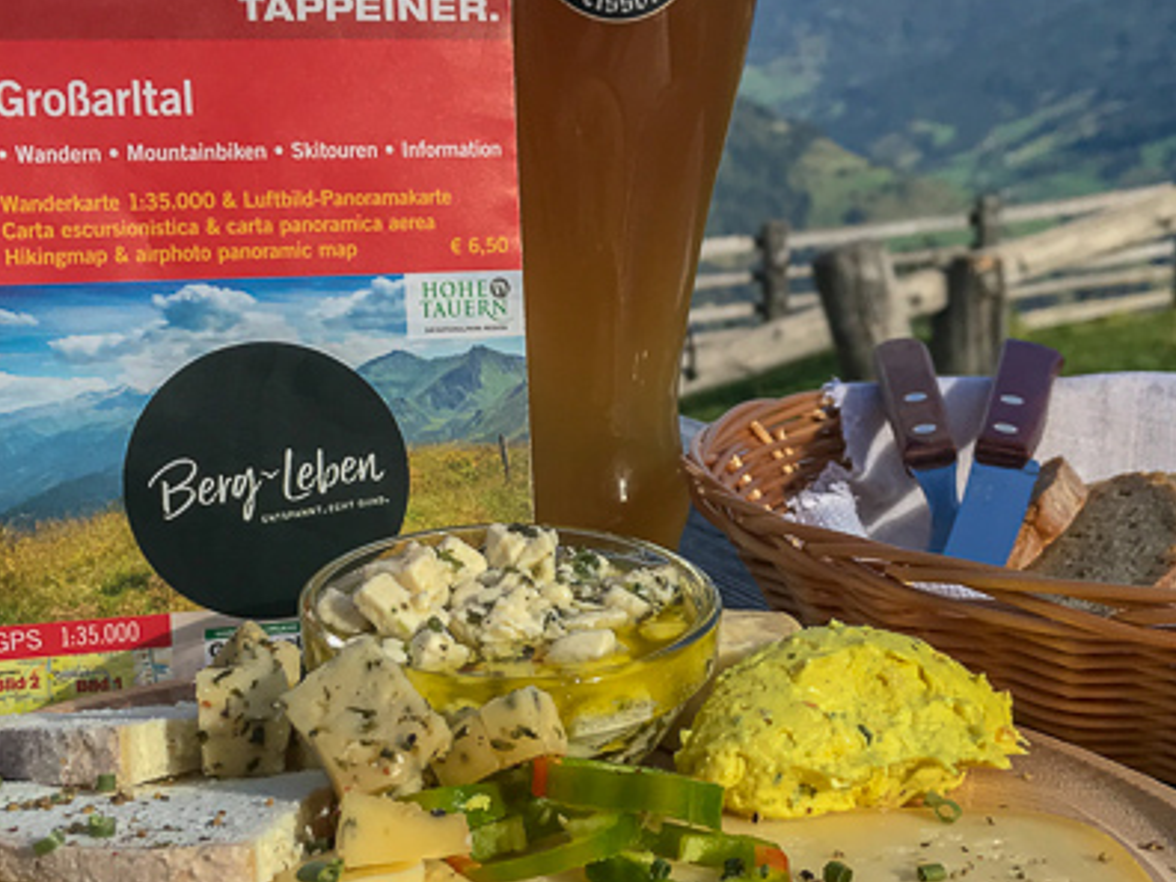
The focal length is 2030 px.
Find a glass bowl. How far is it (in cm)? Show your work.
Location: (580, 690)
Edge pixels: (301, 607), (711, 669)
Size in pixels = sqrt((711 - 301)^2 + (669 - 607)^2) = 415 px
Actual size: about 7.5 cm
Distance = focal length * actual size / size in pixels = 2030 * 7.5 / 415 = 36.7 cm
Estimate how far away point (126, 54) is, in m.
0.383
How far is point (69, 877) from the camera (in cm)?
32.1
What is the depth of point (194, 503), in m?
0.403
